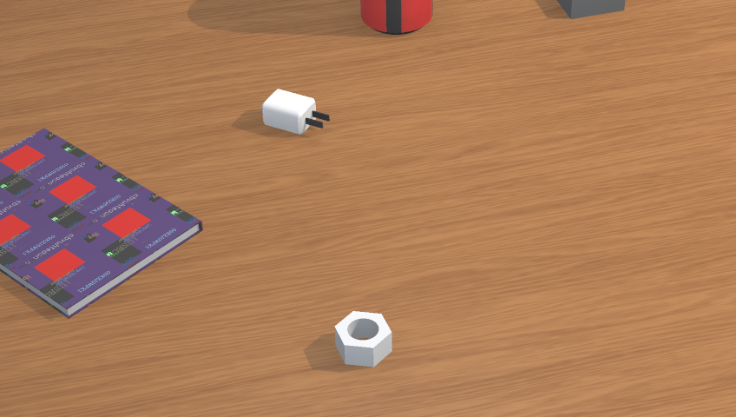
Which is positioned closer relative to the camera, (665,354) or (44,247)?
(665,354)

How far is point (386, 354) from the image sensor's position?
1.12 metres

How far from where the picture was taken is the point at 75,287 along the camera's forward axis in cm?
117.3

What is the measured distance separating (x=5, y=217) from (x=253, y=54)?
0.33 m

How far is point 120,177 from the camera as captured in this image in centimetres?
128.7

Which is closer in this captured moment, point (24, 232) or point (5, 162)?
point (24, 232)

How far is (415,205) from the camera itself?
126.3cm

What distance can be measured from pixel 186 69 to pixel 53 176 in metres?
0.21

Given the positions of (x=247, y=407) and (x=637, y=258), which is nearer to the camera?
(x=247, y=407)

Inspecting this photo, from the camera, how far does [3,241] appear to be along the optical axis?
122.1cm

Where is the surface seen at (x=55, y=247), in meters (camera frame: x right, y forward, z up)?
(-0.261, 1.213, -0.032)

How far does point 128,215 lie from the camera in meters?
1.25

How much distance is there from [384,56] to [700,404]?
53.5cm

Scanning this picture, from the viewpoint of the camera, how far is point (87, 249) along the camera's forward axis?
1.21 m

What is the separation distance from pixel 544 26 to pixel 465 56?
100 millimetres

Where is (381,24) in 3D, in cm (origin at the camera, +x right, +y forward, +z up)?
(1.4, 147.4, 18.6)

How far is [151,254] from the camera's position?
47.41 inches

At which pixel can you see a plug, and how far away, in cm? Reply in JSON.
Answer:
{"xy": [292, 112], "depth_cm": 133.6}
